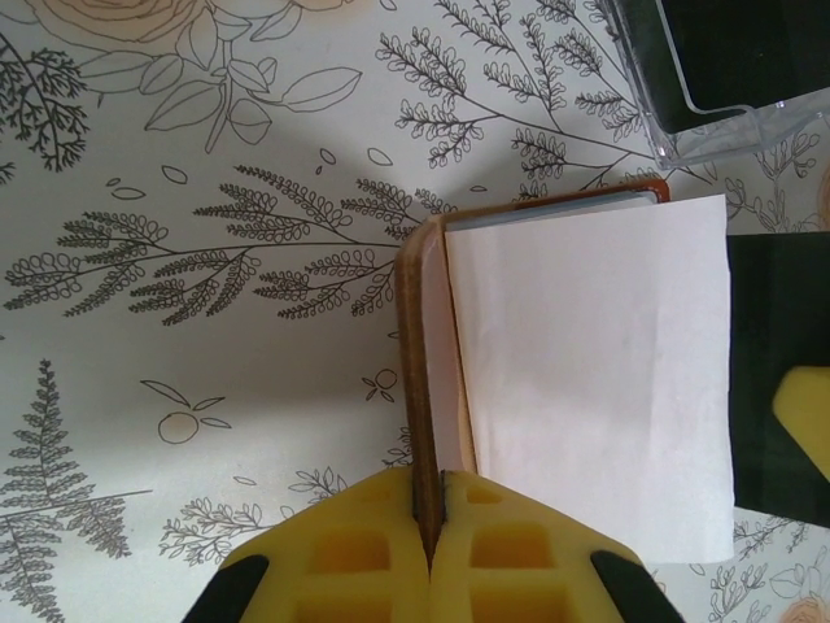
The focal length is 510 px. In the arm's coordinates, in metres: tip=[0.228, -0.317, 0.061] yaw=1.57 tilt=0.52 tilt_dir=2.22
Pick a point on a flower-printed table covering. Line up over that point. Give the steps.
Flower-printed table covering: pixel (195, 390)
Spot straight below the gripper: (355, 419)
Gap right in the image: about -0.039 m
Gap up in the image: about 0.013 m
Image right, in the arm's axes = (cos(yaw), sin(yaw)) = (cos(1.57), sin(1.57)) = (0.001, 1.000)
Image up, in the arm's axes = (-sin(yaw), cos(yaw)) = (-1.000, 0.001)
Move = gap right * image right + gap up * image up = -0.039 * (0.001, 1.000) + 0.013 * (-1.000, 0.001) = (-0.013, -0.039) m
Target = tip + move = (0.228, -0.317) + (-0.013, -0.039) = (0.215, -0.356) m
Distance to move = sqrt((-0.013)^2 + (-0.039)^2) = 0.041 m
Lined up before the move (within 0.02 m)? 0.041 >= 0.02, so no
